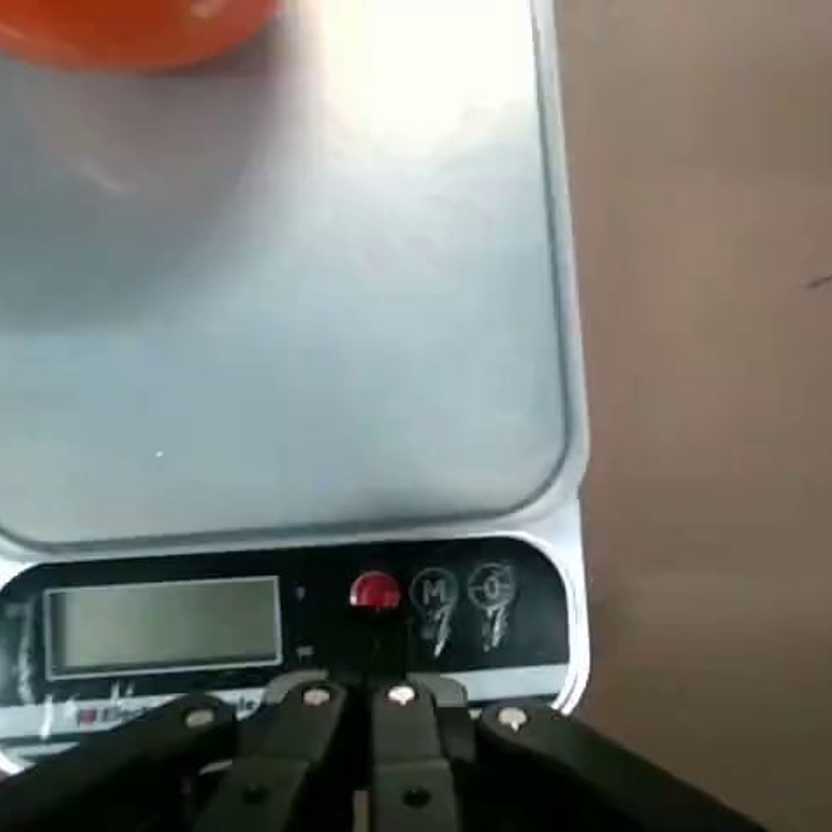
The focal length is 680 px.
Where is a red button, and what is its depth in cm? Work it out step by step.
Location: (373, 593)
Edge pixels: (351, 591), (399, 591)
Apparent size = 399 - 351 = 48 px
Physical size ≈ 1.2 cm
Depth = focal length × physical size / apparent size = 680 × 1.2 / 48 = 17.0 cm
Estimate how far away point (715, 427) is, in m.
0.197
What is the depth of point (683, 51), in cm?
20.4
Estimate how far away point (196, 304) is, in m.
0.148
